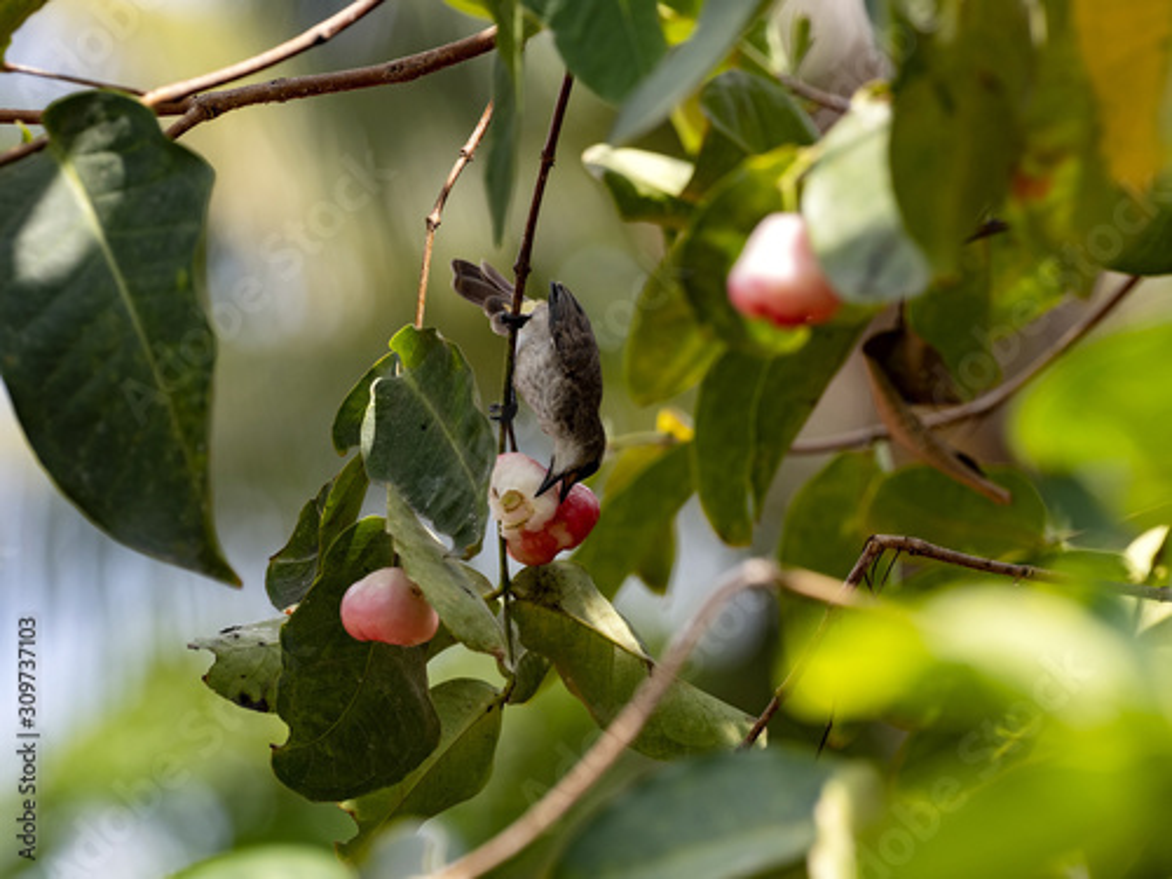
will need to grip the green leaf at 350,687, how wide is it 0.053 m or so.
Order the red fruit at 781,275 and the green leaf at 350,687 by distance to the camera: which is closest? The red fruit is in front.
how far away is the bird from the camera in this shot I'd estimate 0.788 m.
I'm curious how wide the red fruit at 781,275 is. Roughly 0.033 m.
